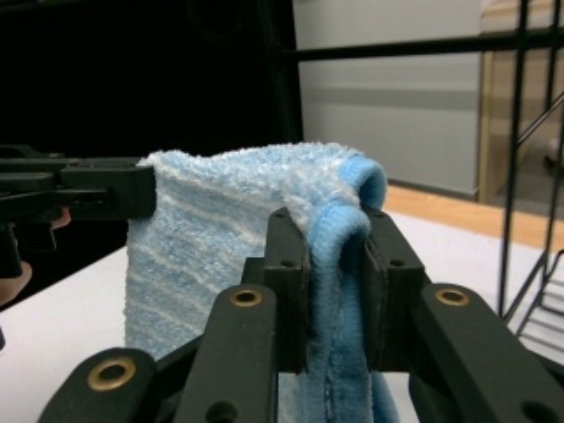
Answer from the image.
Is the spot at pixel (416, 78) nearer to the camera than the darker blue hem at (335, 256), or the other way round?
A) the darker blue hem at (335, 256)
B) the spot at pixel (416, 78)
A
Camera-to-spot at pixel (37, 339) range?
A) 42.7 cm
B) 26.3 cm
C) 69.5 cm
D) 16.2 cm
A
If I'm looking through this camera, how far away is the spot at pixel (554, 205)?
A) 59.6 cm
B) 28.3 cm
B
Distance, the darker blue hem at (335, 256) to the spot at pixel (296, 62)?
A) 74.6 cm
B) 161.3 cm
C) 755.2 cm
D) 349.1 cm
B
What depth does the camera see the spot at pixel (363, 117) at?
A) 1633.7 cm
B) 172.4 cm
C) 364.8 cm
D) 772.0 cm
B
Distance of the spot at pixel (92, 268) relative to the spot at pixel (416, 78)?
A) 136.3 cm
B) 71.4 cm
A
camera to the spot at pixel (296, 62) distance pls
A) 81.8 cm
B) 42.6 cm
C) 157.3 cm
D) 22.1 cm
C
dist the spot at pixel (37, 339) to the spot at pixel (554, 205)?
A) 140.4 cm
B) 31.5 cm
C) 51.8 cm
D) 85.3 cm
C
